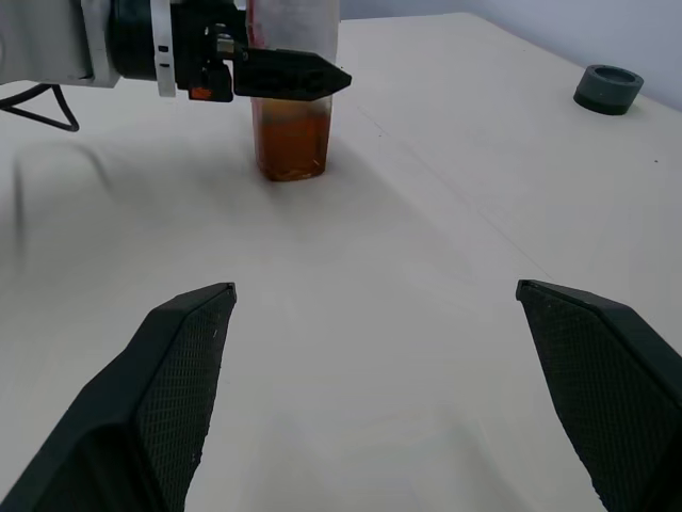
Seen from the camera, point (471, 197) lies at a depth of 36.1cm.
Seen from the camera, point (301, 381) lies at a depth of 22.5cm.
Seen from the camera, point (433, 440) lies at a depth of 20.8cm.
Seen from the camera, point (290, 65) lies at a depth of 27.6cm.
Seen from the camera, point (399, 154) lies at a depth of 40.6cm.
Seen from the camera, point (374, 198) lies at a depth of 35.0cm.
